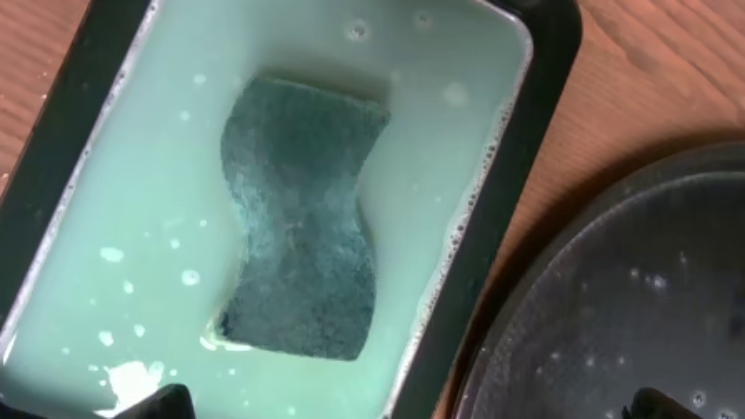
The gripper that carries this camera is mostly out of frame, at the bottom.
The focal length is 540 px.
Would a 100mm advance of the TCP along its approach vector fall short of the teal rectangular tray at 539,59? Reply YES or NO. YES
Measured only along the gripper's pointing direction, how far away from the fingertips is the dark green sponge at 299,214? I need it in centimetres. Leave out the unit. 13.6
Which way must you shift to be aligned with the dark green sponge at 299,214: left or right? left
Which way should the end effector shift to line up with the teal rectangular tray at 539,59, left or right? right
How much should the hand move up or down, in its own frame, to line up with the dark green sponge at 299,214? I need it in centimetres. 2.5 down
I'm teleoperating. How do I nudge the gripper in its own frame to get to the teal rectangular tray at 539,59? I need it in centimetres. 6.5 to the right, then 2.7 up, then 21.2 forward
